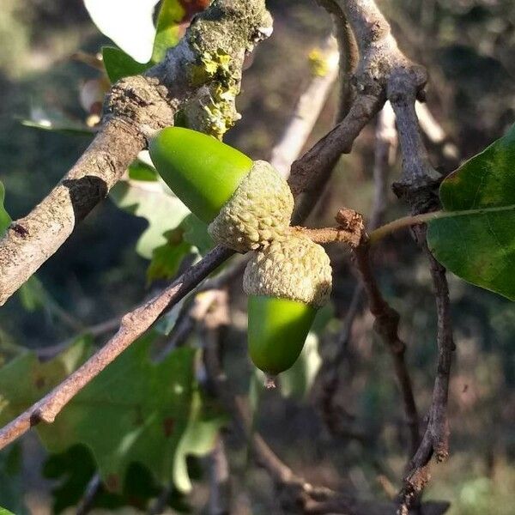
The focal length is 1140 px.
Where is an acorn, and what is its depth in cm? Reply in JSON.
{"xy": [224, 187], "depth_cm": 20.3}
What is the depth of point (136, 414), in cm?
33.3
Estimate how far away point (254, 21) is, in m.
0.23
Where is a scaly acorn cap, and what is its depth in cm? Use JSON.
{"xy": [255, 211], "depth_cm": 19.9}
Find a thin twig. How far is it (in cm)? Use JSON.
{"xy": [390, 339], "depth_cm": 23.7}
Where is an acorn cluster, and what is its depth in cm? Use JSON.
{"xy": [256, 230], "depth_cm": 20.4}
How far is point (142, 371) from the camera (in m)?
0.33
